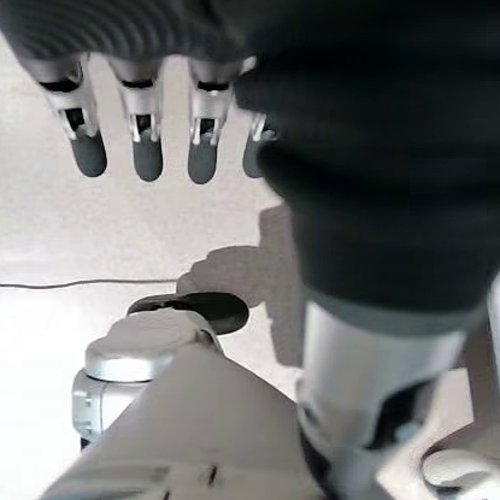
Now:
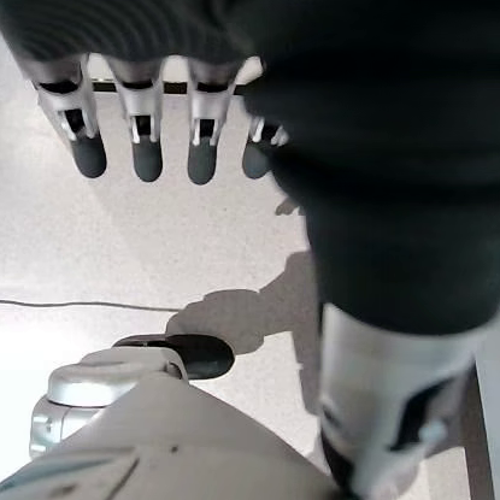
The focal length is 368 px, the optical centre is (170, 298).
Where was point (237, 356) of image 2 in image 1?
[252, 308]
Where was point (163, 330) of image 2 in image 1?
[175, 289]
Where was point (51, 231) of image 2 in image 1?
[52, 200]
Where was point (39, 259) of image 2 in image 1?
[43, 230]
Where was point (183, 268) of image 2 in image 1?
[191, 226]
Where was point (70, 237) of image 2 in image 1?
[73, 204]
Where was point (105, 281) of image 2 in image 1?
[114, 247]
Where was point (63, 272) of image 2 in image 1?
[70, 242]
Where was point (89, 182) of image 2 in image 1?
hidden
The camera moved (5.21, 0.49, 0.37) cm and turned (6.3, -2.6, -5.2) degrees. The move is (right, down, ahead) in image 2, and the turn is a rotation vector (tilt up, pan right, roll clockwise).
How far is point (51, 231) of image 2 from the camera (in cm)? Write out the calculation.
Same point in image 1: (52, 200)
Lens distortion: small
Corrected for the turn = (52, 200) rotated by (-6.3, 2.6, 5.2) degrees = (80, 234)
Parallax in x = 80 − 51 = 29 px
Pixels from centre = 80 − 170 = -90 px
Depth = (focal length × move right − pixels from centre × move ahead) / parallax = (368 × 5.21 − (-90) × 0.37) / 29 = (1917.28 − (-33.3)) / 29 = 1950.58 / 29 = 67.3 cm
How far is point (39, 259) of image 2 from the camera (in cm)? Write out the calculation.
Same point in image 1: (43, 230)
Lens distortion: small
Corrected for the turn = (43, 230) rotated by (-6.3, 2.6, 5.2) degrees = (68, 262)
Parallax in x = 68 − 39 = 29 px
Pixels from centre = 68 − 170 = -102 px
Depth = (focal length × move right − pixels from centre × move ahead) / parallax = (368 × 5.21 − (-102) × 0.37) / 29 = (1917.28 − (-37.74)) / 29 = 1955.02 / 29 = 67.4 cm
